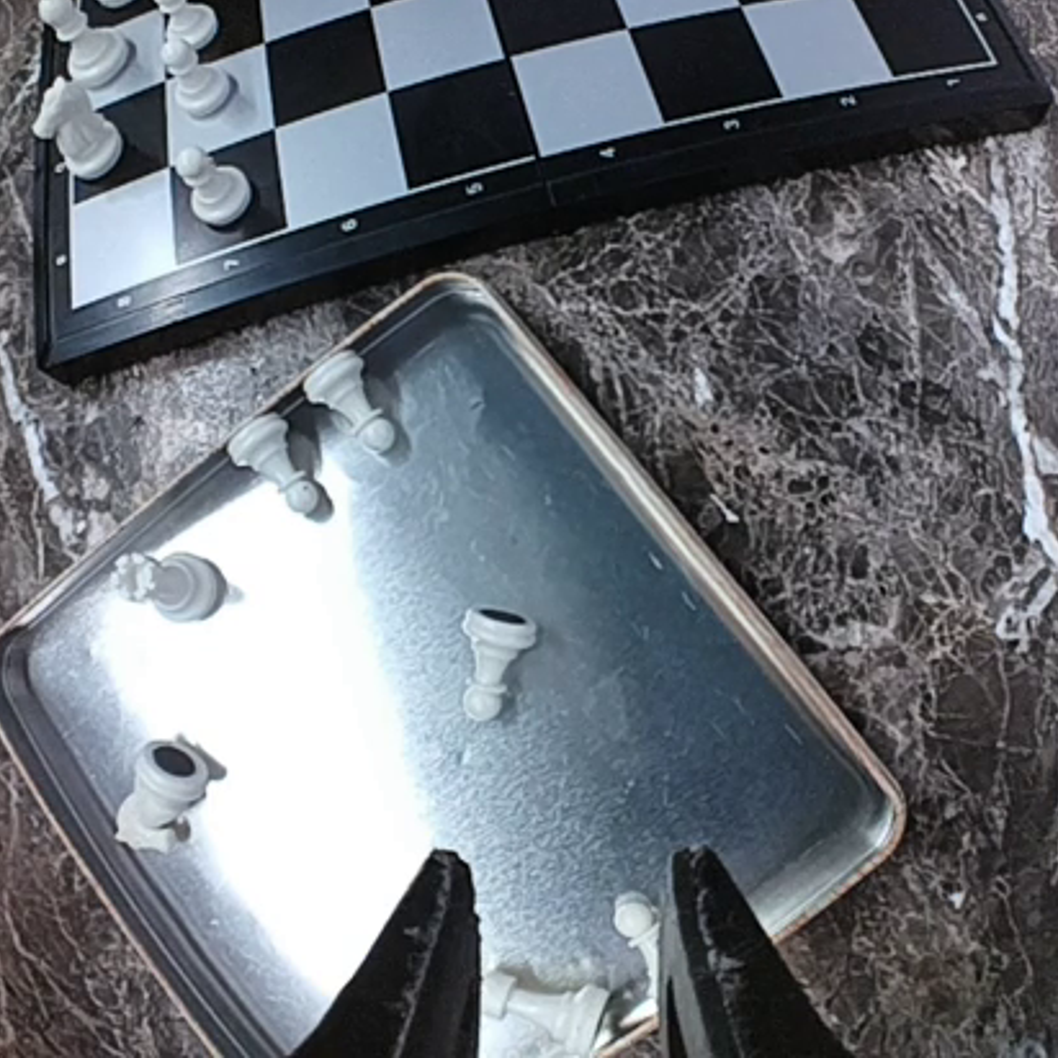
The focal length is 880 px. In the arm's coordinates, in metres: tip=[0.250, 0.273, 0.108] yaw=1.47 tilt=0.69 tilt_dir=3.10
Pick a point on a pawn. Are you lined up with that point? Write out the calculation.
Pawn: at (191, 21)
Where the gripper would land if it went straight down: (591, 778)
Offset right in the image: about -0.109 m
Offset up in the image: about 0.196 m
Image right, in the arm's axes = (cos(yaw), sin(yaw)) = (cos(1.47), sin(1.47)) = (0.101, 0.995)
Image up, in the arm's axes = (-sin(yaw), cos(yaw)) = (-0.995, 0.101)
Move = offset right * image right + offset up * image up = -0.109 * (0.101, 0.995) + 0.196 * (-0.995, 0.101) = (-0.206, -0.089) m
Goal = tip + move = (0.250, 0.273) + (-0.206, -0.089) = (0.044, 0.184) m
Distance to move = sqrt((-0.206)^2 + (-0.089)^2) = 0.224 m
Lined up (within 0.02 m)? 0.224 >= 0.02, so no
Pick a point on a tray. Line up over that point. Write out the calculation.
Tray: at (668, 724)
Where the gripper would land if it went straight down: (591, 778)
Offset right in the image: about 0.018 m
Offset up in the image: about 0.012 m
Image right, in the arm's axes = (cos(yaw), sin(yaw)) = (cos(1.47), sin(1.47)) = (0.101, 0.995)
Image up, in the arm's axes = (-sin(yaw), cos(yaw)) = (-0.995, 0.101)
Move = offset right * image right + offset up * image up = 0.018 * (0.101, 0.995) + 0.012 * (-0.995, 0.101) = (-0.010, 0.019) m
Goal = tip + move = (0.250, 0.273) + (-0.010, 0.019) = (0.240, 0.292) m
Distance to move = sqrt((-0.010)^2 + 0.019^2) = 0.021 m
Lined up before the move (within 0.02 m)? 0.021 >= 0.02, so no
